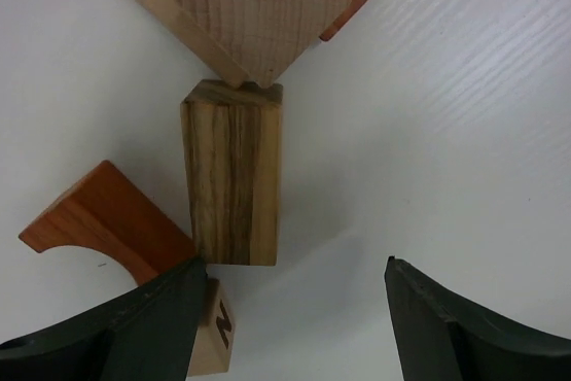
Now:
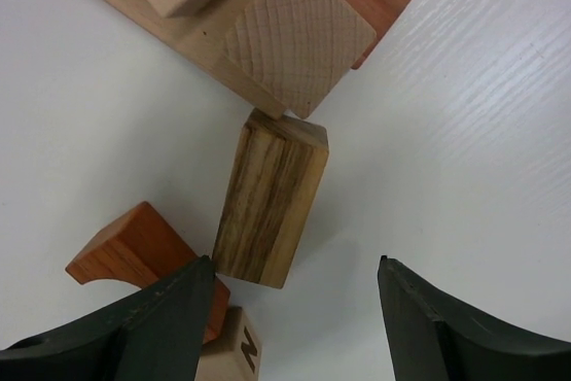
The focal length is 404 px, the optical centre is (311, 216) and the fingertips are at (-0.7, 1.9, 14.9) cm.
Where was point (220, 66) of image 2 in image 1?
[180, 19]
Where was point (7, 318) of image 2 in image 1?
out of view
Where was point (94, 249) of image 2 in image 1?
[47, 213]
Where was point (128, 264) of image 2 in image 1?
[88, 228]
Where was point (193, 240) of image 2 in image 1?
[166, 205]
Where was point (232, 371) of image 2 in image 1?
[204, 346]
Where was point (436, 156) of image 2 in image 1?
[429, 125]
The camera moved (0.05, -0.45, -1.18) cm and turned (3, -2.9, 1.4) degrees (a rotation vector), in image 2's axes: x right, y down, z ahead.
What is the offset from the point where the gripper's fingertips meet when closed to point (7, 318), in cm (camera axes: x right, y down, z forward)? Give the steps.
Same point in image 1: out of view, so can't triangulate
Depth by eye: about 20.3 cm
Right of the camera: about -15.5 cm
Down from the camera: about 5.2 cm
Offset = (right, down, depth) - fingertips = (-15.5, 5.2, 20.3) - (-0.7, 1.9, 14.9) = (-14.8, 3.3, 5.4) cm
Is that point where the fingertips would close? no
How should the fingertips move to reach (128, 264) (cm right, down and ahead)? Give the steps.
Same point in image 1: (88, 228)
Lens distortion: small
With the camera's turn undone = (88, 228) rotated by (-3, 2.9, -1.4) degrees = (114, 254)
Disparity in x = 114 - 128 = -14 px
Pixels from centre = 114 - 311 = -197 px
Depth = (focal length * move right - pixels from centre * move ahead) / disparity = (404 * 0.05 - (-197) * (-1.18)) / (-14) = (20.2 - 232.46) / (-14) = -212.26 / (-14) = 15.2 cm
Right of the camera = (x - centre x) * depth / focal length = (128 - 311) * 15.2 / 404 = -6.9 cm
Down from the camera = (y - centre y) * depth / focal length = (264 - 216) * 15.2 / 404 = 1.8 cm
Offset = (right, down, depth) - fingertips = (-6.9, 1.8, 15.2) - (-0.7, 1.9, 14.9) = (-6.2, -0.1, 0.3) cm
Is that point where the fingertips would close? no
